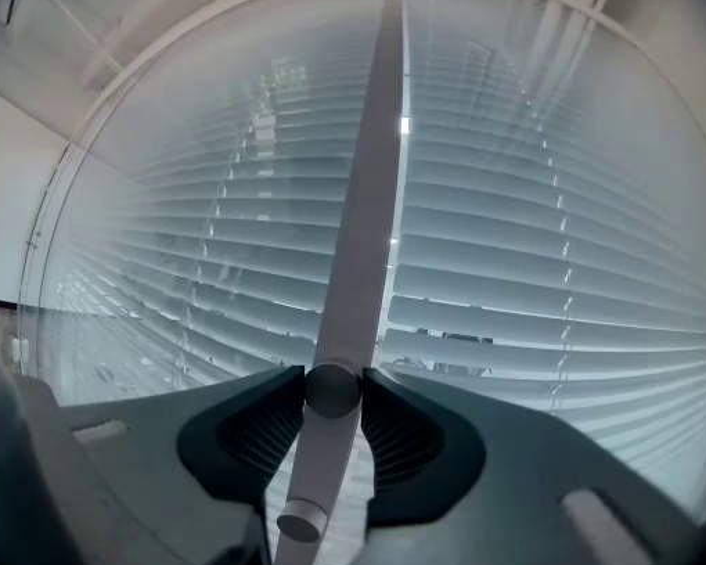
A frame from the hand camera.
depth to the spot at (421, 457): 59 millimeters.
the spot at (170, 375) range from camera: 175 millimeters.
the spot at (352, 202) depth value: 117 millimeters.
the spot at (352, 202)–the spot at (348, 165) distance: 71 millimeters.
